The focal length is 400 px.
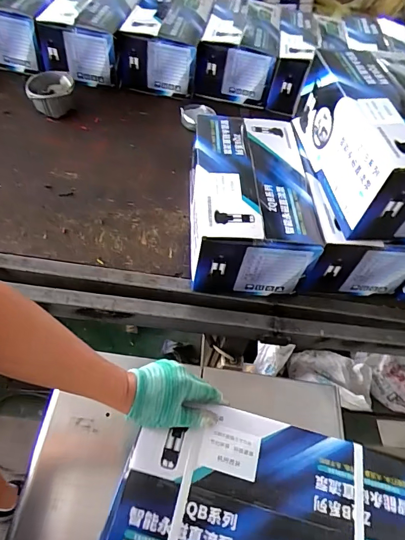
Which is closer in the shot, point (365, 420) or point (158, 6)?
point (158, 6)

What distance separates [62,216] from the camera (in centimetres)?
92.8

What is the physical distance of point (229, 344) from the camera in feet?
2.951

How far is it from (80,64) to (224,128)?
0.543 metres

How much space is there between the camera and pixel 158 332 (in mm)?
1551

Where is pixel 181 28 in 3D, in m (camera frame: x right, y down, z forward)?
(-0.062, -0.700, 1.159)

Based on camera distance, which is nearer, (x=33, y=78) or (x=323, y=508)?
(x=323, y=508)

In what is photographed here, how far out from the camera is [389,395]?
1468 mm

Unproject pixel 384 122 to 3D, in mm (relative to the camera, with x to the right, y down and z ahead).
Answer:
(316, -257, 697)

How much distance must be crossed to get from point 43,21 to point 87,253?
70.2 centimetres

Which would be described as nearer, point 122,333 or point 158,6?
point 158,6

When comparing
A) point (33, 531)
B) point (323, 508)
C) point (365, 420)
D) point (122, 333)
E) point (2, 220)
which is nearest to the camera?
point (323, 508)

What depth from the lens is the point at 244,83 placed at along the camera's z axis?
3.994 ft

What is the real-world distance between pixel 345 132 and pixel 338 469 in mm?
571

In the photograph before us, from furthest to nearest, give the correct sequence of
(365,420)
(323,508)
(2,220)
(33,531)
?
(365,420) > (33,531) > (2,220) > (323,508)

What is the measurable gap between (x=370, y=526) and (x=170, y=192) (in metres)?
0.779

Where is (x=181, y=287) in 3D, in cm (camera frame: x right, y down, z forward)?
(-4.6, 3.8, 85.3)

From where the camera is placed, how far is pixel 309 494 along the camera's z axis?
529mm

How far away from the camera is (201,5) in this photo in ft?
4.206

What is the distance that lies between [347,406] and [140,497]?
103.0 centimetres

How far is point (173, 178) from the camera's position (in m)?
1.028

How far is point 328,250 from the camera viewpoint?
0.755m

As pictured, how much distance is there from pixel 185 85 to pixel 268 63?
0.828 feet
